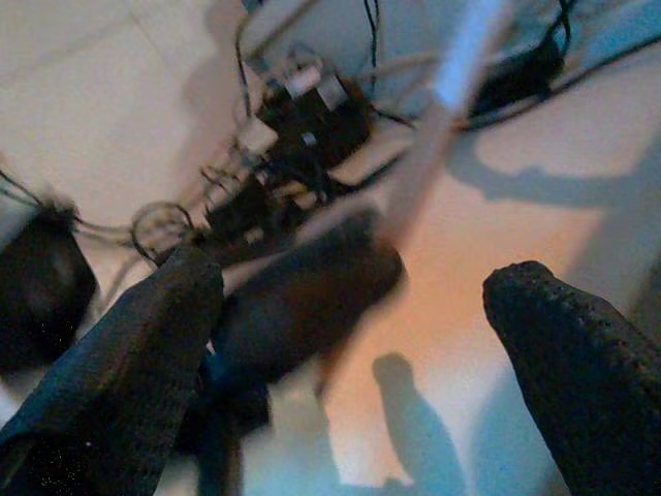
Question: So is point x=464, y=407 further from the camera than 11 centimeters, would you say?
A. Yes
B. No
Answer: A

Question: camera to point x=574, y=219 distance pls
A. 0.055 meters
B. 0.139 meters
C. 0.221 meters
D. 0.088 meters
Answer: C

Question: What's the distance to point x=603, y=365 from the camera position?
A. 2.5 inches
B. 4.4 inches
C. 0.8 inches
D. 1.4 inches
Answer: A

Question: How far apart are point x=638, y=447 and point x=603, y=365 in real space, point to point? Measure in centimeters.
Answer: 1.1 centimeters

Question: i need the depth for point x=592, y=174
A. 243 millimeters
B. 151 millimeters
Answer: A

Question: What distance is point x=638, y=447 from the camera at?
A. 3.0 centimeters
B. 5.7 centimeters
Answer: B

